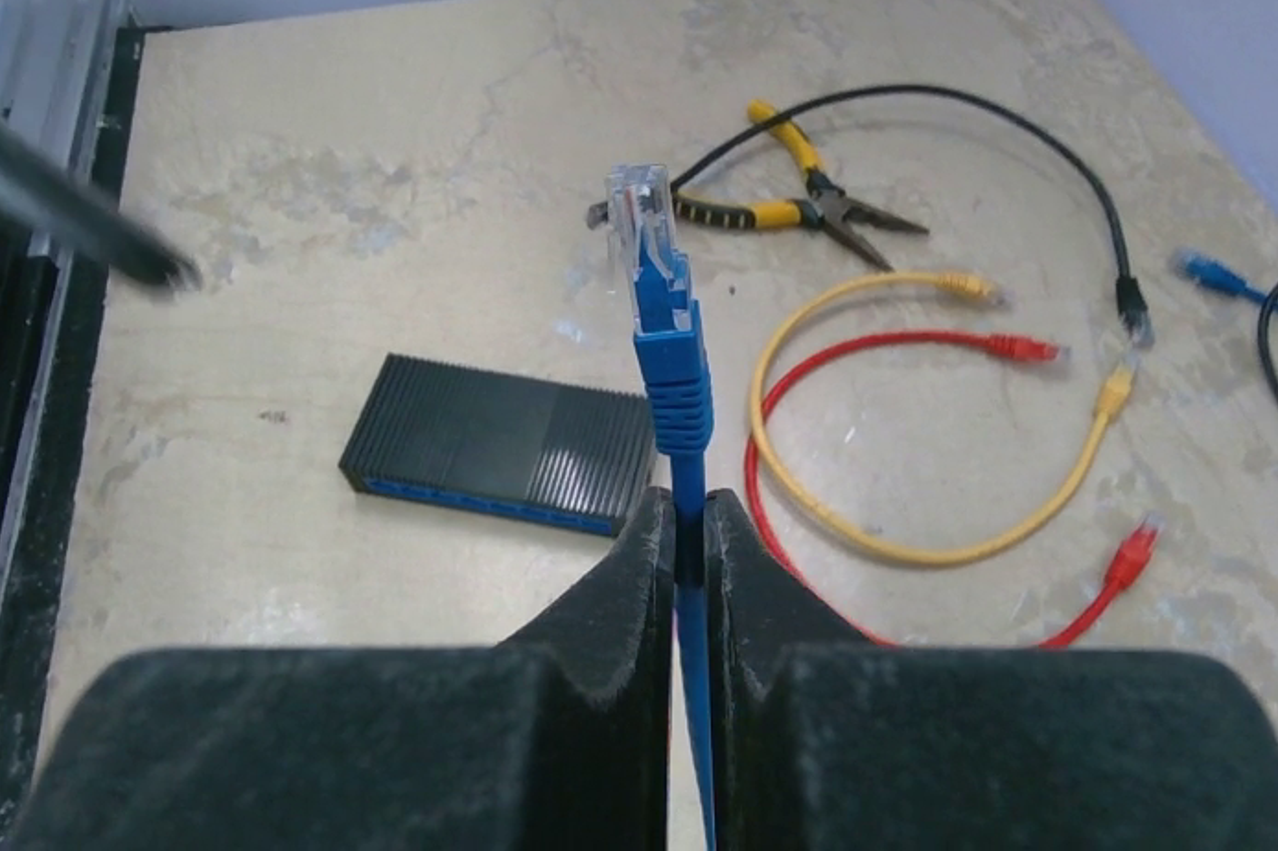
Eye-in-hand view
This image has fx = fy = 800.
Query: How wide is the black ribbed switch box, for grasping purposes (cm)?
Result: 6.8 centimetres.
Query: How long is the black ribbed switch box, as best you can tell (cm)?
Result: 14.0 centimetres.
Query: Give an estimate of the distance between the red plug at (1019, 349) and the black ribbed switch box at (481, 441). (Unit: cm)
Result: 28.4 centimetres.
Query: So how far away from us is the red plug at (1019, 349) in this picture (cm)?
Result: 43.0 centimetres.
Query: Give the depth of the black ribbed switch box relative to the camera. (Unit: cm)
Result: 37.5 centimetres.
